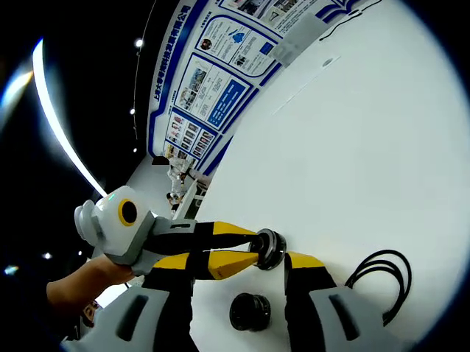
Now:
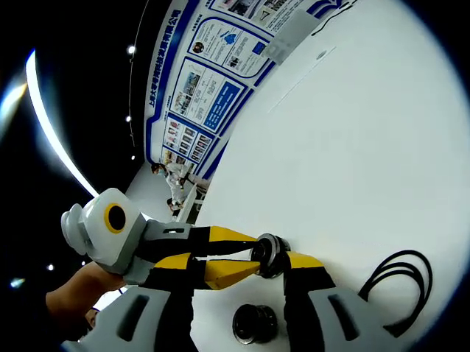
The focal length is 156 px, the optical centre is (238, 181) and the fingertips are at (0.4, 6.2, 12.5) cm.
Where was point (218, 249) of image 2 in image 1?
[221, 242]
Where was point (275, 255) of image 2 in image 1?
[272, 248]
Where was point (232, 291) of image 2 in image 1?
[232, 281]
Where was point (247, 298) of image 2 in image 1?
[245, 287]
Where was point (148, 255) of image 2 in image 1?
[155, 248]
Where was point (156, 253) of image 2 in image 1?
[163, 246]
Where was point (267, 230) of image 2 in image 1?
[266, 226]
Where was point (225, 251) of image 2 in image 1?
[227, 244]
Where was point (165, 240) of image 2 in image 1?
[172, 234]
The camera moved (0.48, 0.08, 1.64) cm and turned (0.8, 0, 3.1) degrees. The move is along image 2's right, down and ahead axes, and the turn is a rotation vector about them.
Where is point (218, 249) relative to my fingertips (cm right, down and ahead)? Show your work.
Match in image 1: (221, 242)
Lens distortion: small
With the camera's turn undone = (221, 242) rotated by (-0.8, 0, -3.1) degrees = (224, 245)
Disparity in x = 224 - 218 = 6 px, too small to triangulate
Estimated depth: about 14.2 cm
Right of the camera: about -2.0 cm
Down from the camera: about 6.6 cm
Offset = (right, down, depth) - fingertips = (-2.0, 6.6, 14.2) - (0.4, 6.2, 12.5) = (-2.4, 0.4, 1.7) cm
Between the fingers? no
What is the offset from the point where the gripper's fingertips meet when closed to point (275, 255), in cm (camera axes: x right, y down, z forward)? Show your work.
Match in image 1: (272, 248)
Lens distortion: small
With the camera's turn undone = (272, 248) rotated by (-0.8, 0, -3.1) degrees = (276, 249)
Disparity in y = 249 - 255 = -6 px, too small to triangulate
Estimated depth: about 11.7 cm
Right of the camera: about 3.1 cm
Down from the camera: about 6.1 cm
Offset = (right, down, depth) - fingertips = (3.1, 6.1, 11.7) - (0.4, 6.2, 12.5) = (2.7, -0.1, -0.8) cm
Between the fingers? maybe
